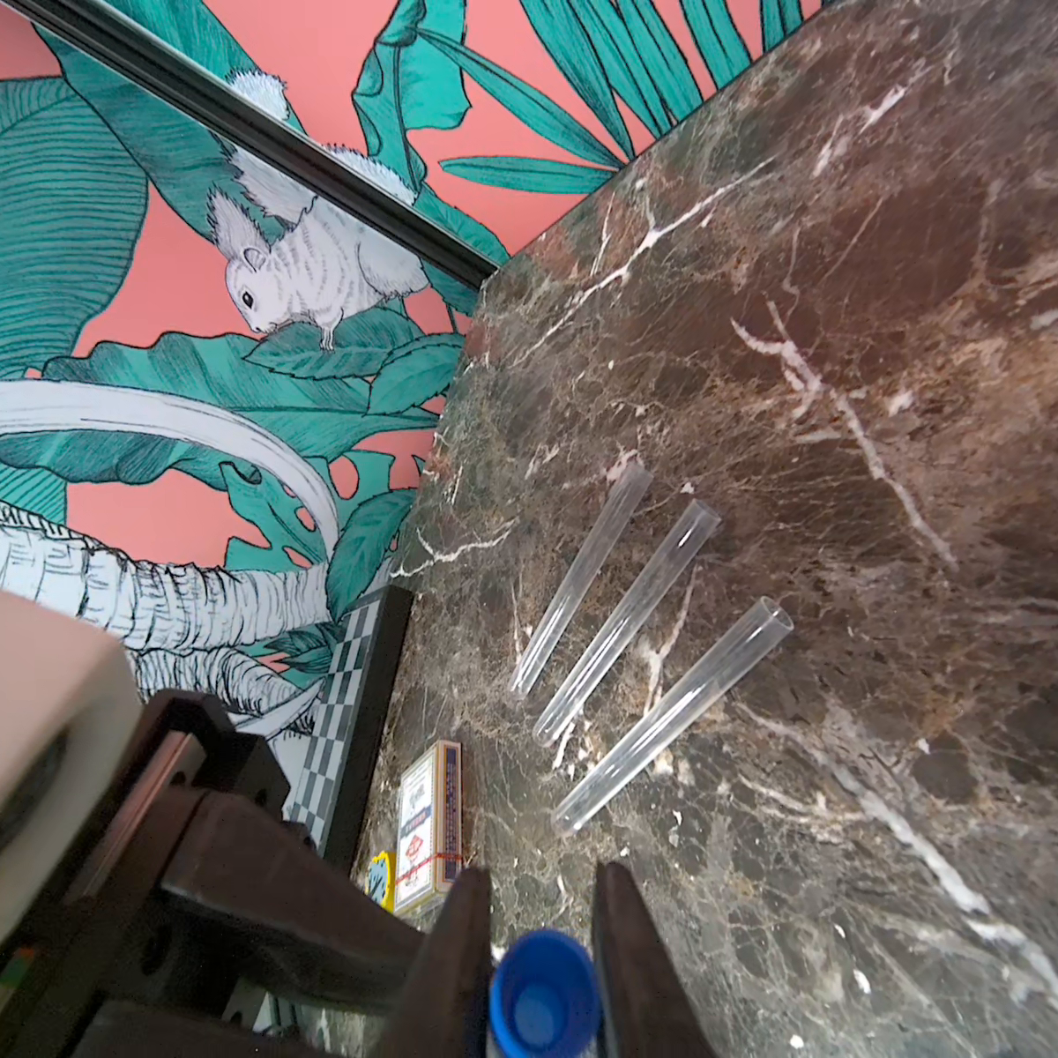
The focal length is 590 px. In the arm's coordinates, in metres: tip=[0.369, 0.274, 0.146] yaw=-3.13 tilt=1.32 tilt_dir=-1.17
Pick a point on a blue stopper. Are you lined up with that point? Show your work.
Blue stopper: pixel (546, 1004)
Spot straight below the gripper: (955, 941)
Error right in the picture ≈ 0.009 m, after correcting for the viewing angle (in raw pixels, the point is left of the landing spot)
Error up in the picture ≈ -0.015 m
Picture right, in the arm's axes = (cos(yaw), sin(yaw)) = (cos(-3.13), sin(-3.13)) = (-1.000, -0.012)
Picture up, in the arm's axes = (-sin(yaw), cos(yaw)) = (0.012, -1.000)
Move = error right × picture right + error up × picture up = 0.009 × (-1.000, -0.012) + (-0.015) × (0.012, -1.000) = (-0.009, 0.015) m
Target = tip + move = (0.369, 0.274) + (-0.009, 0.015) = (0.360, 0.289) m
Length of the move = √((-0.009)² + 0.015²) = 0.017 m
Lined up (within 0.02 m)? 0.017 < 0.02, so yes
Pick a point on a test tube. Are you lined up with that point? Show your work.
Test tube: pixel (763, 626)
Spot straight below the gripper: (955, 941)
Error right in the picture ≈ -0.024 m
Error up in the picture ≈ 0.093 m
Picture right, in the arm's axes = (cos(yaw), sin(yaw)) = (cos(-3.13), sin(-3.13)) = (-1.000, -0.012)
Picture up, in the arm's axes = (-sin(yaw), cos(yaw)) = (0.012, -1.000)
Move = error right × picture right + error up × picture up = -0.024 × (-1.000, -0.012) + 0.093 × (0.012, -1.000) = (0.025, -0.093) m
Target = tip + move = (0.369, 0.274) + (0.025, -0.093) = (0.394, 0.181) m
Length of the move = √(0.025² + (-0.093)²) = 0.096 m
Lined up (within 0.02 m)? 0.096 ≥ 0.02, so no
